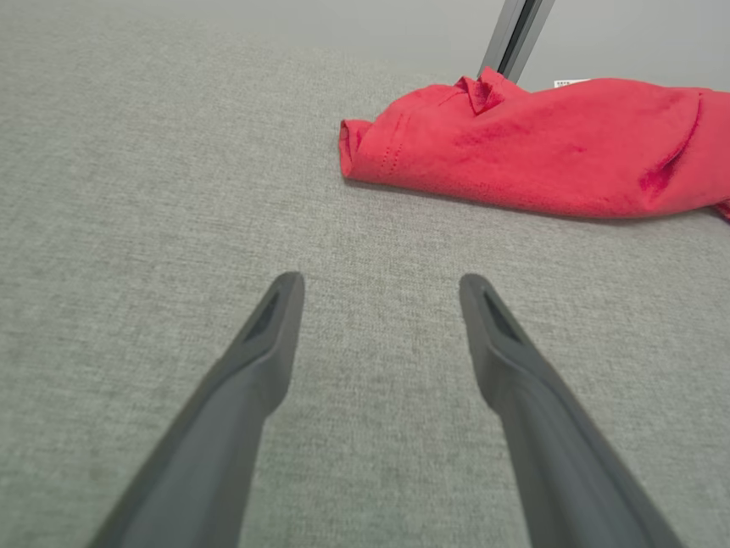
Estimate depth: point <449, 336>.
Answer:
14.9 centimetres
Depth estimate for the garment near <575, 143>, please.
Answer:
21.1 centimetres
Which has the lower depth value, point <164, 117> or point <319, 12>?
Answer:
Point <164, 117>
